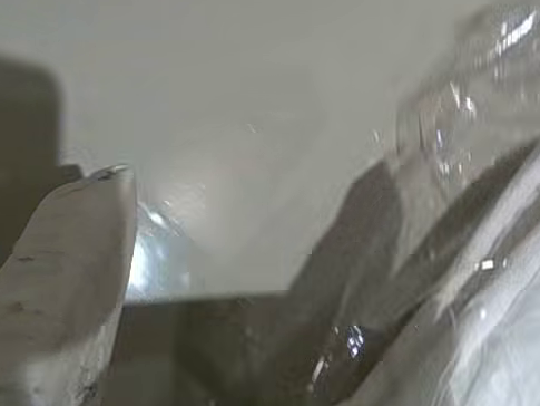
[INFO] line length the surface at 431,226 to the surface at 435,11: 2.2 inches.
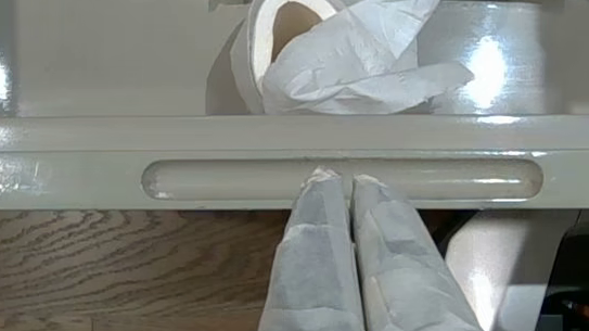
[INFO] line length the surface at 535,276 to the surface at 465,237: 2.5 inches.
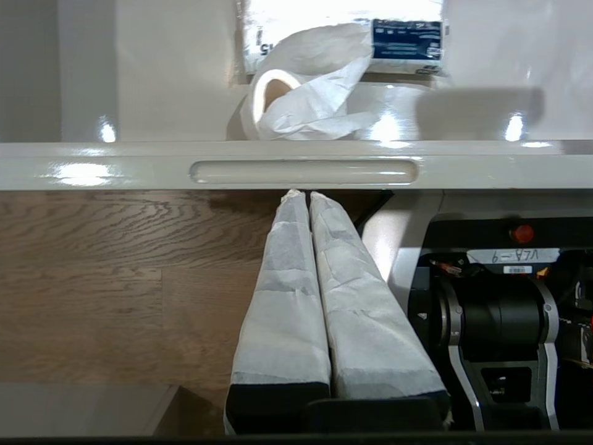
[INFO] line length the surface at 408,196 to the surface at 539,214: 7.4 inches.
